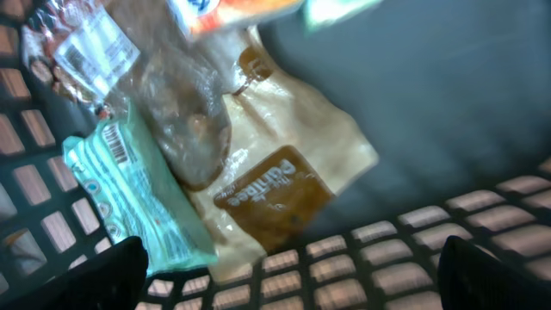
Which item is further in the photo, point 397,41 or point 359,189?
point 359,189

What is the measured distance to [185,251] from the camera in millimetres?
191

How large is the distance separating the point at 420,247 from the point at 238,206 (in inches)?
4.85

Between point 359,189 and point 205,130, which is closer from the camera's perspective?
point 205,130

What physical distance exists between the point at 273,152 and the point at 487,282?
131mm

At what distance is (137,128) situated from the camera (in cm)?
18.3

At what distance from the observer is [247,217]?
206 mm

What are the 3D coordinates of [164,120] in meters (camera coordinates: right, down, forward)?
(-0.076, -0.024, 0.189)

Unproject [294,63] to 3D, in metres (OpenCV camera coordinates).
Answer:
(0.013, -0.066, 0.200)

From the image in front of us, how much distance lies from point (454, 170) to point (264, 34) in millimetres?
173

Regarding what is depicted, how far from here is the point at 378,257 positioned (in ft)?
0.586

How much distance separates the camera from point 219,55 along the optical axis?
176 millimetres

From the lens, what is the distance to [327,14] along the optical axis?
0.168 metres

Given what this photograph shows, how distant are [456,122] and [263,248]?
17.3 cm

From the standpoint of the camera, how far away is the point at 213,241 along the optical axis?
21.1 cm

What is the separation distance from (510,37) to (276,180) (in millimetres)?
189

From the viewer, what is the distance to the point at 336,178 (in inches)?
8.11

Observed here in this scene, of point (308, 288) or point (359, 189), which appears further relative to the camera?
point (359, 189)

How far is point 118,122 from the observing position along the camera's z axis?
18.1 cm

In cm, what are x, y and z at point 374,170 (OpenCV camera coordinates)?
(7.5, 1.2, 21.4)

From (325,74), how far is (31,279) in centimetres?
22.4
